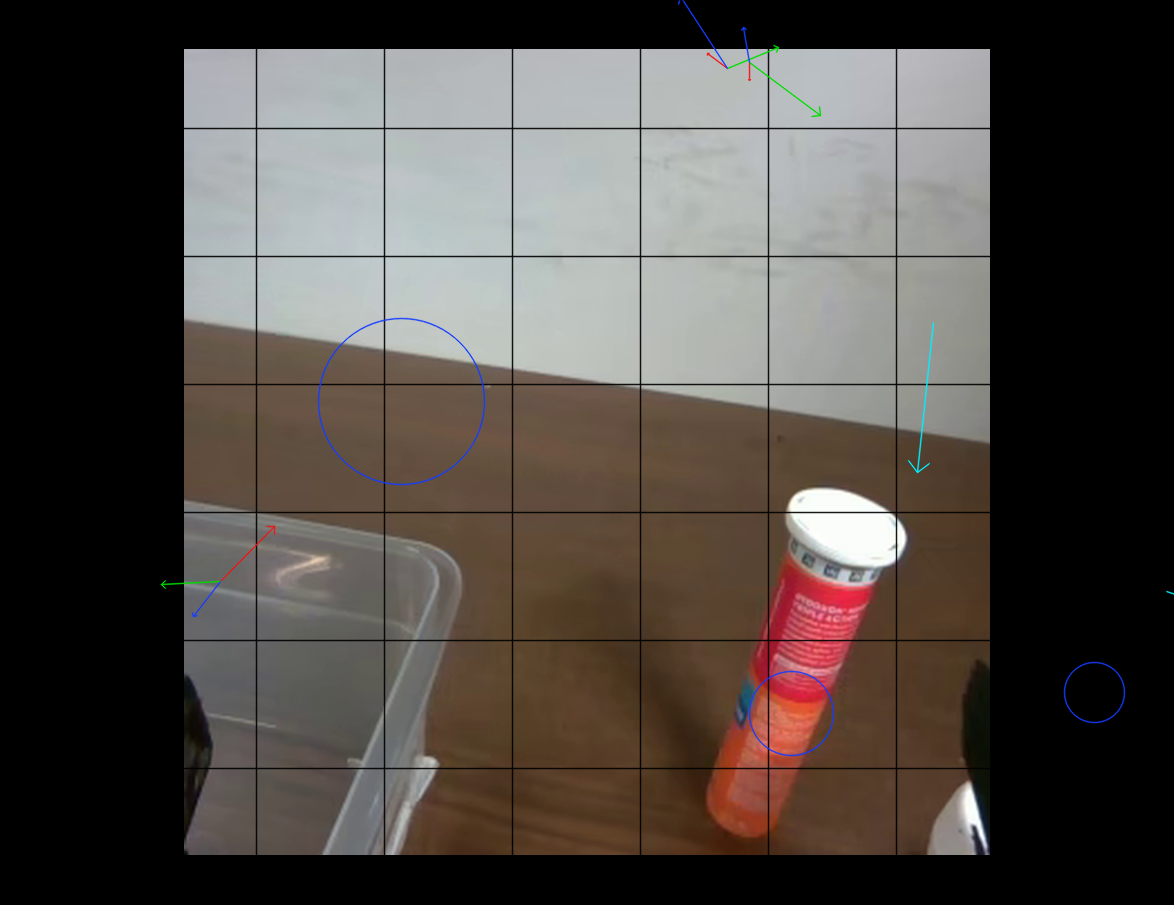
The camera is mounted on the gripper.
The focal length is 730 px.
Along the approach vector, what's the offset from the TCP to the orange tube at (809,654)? 9.9 cm
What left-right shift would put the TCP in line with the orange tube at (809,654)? Right by 7.5 cm
